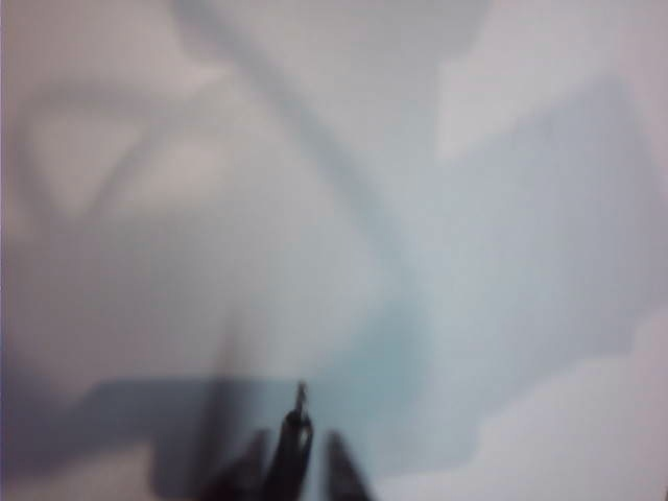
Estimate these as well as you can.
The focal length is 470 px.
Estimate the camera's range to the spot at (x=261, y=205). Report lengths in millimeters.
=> 129 millimetres
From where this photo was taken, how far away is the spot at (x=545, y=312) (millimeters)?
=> 145 millimetres
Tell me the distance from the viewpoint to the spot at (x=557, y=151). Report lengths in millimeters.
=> 145 millimetres
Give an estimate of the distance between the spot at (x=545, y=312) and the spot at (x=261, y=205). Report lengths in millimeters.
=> 91 millimetres
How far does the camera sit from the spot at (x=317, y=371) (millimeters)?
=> 133 millimetres
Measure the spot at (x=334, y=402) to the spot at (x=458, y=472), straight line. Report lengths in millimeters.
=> 43 millimetres
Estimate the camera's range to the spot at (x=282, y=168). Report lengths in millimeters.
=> 130 millimetres
